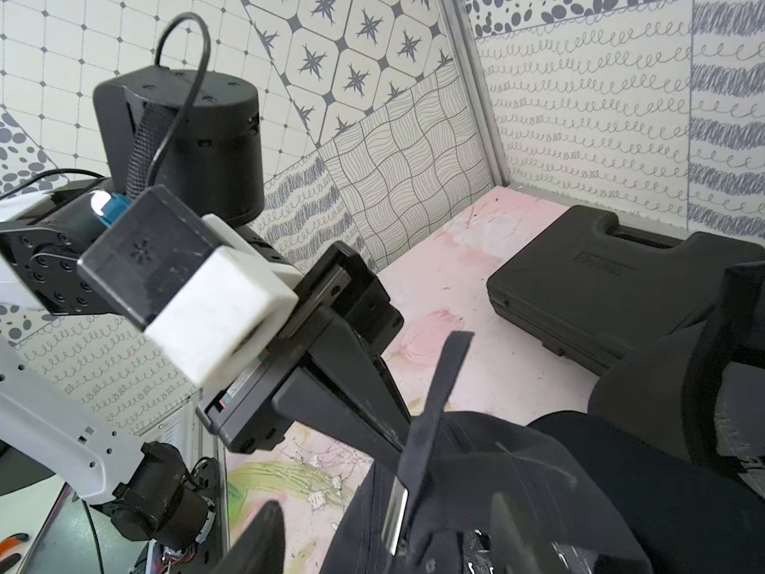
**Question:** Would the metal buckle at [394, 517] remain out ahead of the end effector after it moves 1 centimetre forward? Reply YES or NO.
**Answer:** YES

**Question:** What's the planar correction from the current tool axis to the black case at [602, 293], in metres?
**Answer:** 0.244 metres right, 0.095 metres down

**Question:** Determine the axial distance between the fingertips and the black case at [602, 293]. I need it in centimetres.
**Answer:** about 32.5 centimetres

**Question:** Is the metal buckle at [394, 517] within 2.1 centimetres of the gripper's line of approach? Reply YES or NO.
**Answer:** NO

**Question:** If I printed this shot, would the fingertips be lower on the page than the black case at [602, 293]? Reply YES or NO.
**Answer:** YES

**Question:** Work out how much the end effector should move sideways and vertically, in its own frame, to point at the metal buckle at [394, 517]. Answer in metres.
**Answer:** 0.003 metres right, 0.040 metres down

